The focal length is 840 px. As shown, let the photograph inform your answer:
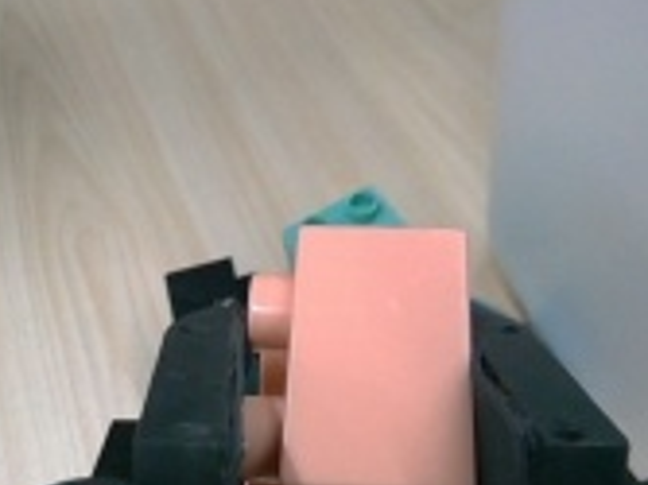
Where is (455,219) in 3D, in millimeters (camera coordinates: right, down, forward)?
(41, -7, 271)

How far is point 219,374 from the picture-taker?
83 millimetres

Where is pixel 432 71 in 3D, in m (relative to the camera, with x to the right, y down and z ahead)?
(0.038, -0.061, 0.313)

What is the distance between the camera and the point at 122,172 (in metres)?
0.30

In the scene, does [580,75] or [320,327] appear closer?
[320,327]

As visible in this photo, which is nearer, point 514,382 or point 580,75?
point 514,382

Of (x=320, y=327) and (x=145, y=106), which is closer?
(x=320, y=327)

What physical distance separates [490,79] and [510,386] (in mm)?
238

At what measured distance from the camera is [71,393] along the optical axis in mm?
242

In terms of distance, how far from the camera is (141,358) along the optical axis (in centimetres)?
24.8

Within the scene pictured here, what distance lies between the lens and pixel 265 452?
0.301 ft

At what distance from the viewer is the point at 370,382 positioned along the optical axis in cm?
9.2

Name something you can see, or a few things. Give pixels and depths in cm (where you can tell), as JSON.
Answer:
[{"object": "pink brick", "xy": [382, 389], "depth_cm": 9.2}, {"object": "teal brick", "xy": [351, 211]}]

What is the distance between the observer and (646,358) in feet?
0.57

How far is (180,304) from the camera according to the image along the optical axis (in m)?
0.22

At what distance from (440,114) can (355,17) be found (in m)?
0.06

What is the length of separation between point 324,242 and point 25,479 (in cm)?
16.3

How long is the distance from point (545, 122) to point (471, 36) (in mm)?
150
